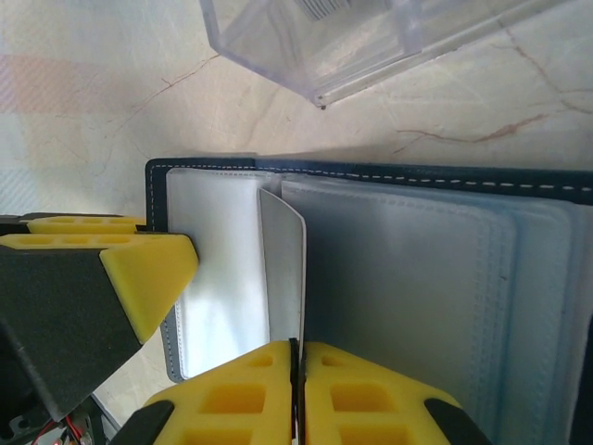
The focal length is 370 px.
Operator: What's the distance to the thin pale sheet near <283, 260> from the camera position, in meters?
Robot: 0.110 m.
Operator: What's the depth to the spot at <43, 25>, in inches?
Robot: 9.1 in.
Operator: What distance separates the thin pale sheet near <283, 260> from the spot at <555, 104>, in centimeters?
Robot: 7.5 cm.
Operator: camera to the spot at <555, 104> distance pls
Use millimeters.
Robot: 66 mm.
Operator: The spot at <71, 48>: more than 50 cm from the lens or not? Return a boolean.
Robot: False
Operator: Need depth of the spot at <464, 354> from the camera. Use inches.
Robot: 3.1 in.
